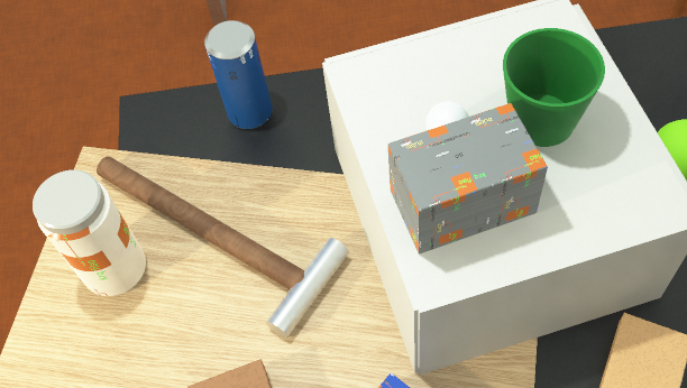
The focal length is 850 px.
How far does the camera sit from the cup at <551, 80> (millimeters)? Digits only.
777
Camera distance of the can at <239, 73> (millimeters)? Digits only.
902
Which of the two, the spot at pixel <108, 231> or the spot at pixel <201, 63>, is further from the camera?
spot at pixel <201, 63>
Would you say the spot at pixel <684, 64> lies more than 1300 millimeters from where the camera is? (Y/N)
N
